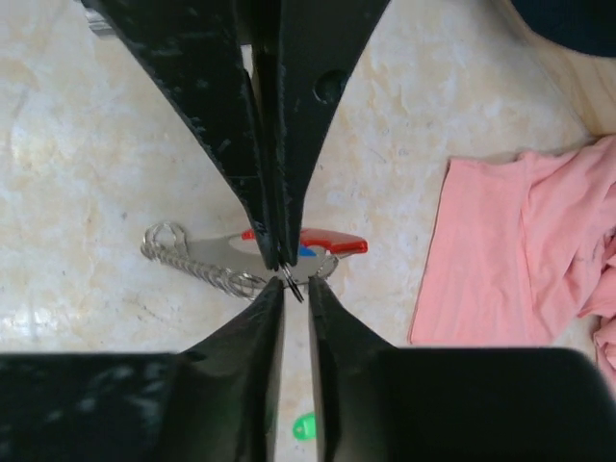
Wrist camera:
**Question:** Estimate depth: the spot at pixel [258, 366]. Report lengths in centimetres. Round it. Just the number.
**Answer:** 7

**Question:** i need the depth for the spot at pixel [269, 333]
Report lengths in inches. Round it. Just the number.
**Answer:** 4

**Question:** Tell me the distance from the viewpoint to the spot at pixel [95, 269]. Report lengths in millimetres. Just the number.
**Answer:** 256

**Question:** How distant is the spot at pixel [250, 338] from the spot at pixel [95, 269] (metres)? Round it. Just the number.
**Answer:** 0.22

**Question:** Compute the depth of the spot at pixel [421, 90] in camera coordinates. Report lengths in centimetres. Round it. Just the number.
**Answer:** 33

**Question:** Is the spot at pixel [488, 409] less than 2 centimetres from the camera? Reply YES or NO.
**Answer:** NO.

